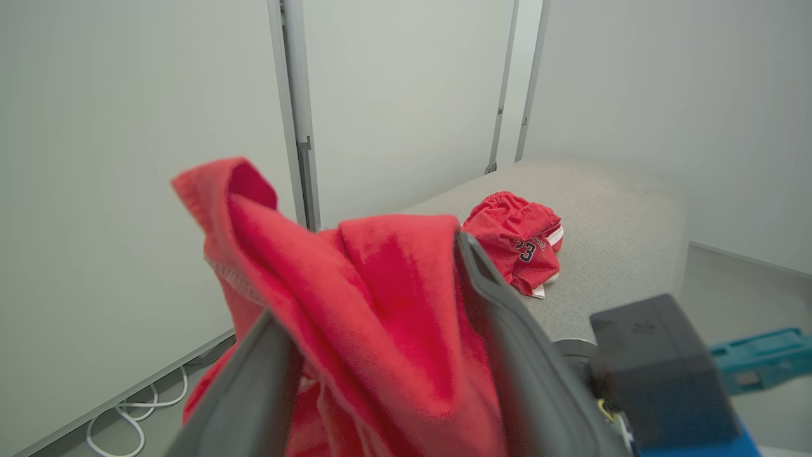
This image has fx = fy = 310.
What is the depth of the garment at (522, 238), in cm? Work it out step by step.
True size ≈ 15.5 cm
Opposite edges: (483, 200), (557, 273)
Size in the image = sqrt((557 - 483)^2 + (273 - 200)^2) = 104 px
Depth = focal length * true size / size in the image = 310 * 15.5 / 104 = 46.2 cm
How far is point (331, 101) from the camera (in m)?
0.776
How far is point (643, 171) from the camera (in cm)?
118.7
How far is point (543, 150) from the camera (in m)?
1.473
